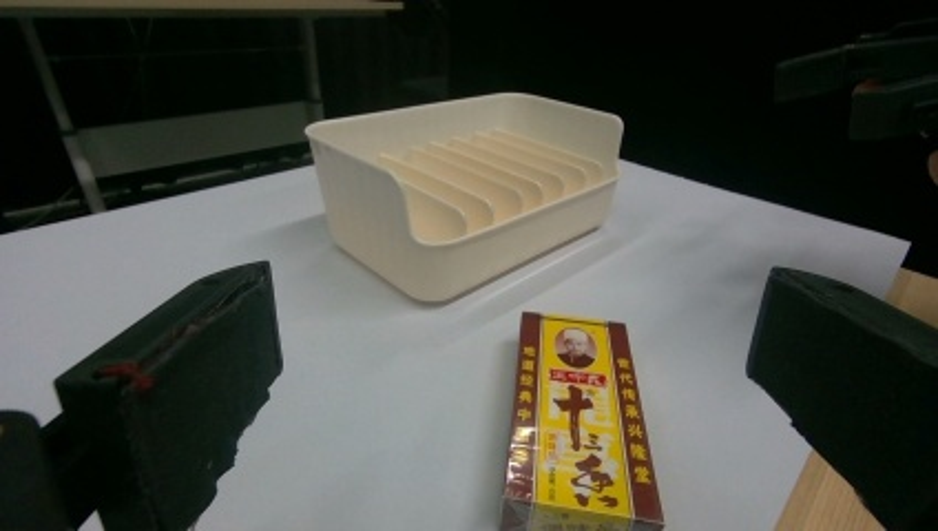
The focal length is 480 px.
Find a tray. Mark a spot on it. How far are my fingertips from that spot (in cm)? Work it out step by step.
Where the fingertips would meet: at (510, 297), depth ≈ 11.4 cm
Tray: at (366, 200), depth ≈ 30.2 cm
Forward = object depth - fingertip depth = 30.2 - 11.4 = 18.8 cm
Right of the fingertips ≈ -7.4 cm
Down from the fingertips ≈ -4.9 cm
Total distance = √(forward² + right² + down²) = √(18.8² + (-7.4)² + (-4.9)²) = 20.8 cm
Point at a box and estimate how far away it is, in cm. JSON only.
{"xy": [582, 430], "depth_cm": 20.5}
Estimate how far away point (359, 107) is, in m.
2.512
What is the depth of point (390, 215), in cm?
28.8
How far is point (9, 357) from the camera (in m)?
0.259
